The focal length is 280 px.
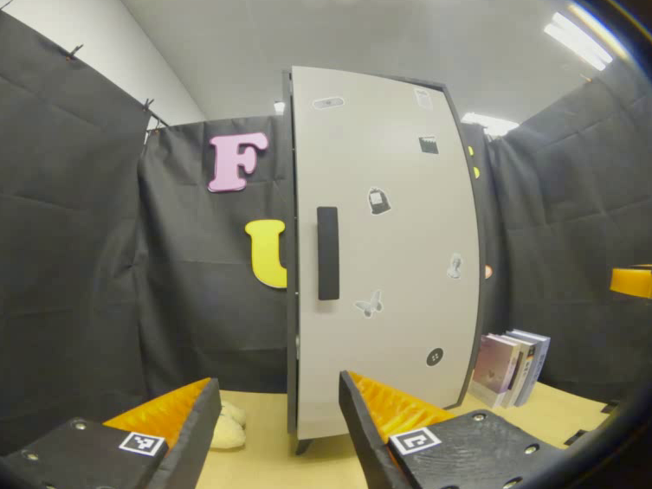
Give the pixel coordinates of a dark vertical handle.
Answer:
(327, 254)

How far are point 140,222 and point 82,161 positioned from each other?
0.442 metres

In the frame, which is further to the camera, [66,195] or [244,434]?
[66,195]

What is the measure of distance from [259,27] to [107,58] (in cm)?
128.2

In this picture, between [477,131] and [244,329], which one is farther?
[477,131]

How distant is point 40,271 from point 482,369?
1.373 meters

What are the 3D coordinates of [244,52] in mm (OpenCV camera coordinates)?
(-649, -2029, 1893)

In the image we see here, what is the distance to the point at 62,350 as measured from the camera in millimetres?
524

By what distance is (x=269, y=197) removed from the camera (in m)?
1.225

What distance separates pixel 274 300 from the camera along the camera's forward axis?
41.60 inches

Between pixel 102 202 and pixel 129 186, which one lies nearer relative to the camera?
pixel 102 202

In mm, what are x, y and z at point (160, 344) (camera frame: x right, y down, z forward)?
(-691, 515, 969)

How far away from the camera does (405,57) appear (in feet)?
6.328

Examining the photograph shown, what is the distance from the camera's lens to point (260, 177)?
1.248 meters

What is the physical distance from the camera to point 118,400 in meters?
0.694

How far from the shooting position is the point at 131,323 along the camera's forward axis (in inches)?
35.58

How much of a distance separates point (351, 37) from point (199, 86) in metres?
1.750

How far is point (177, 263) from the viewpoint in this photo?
3.437 ft
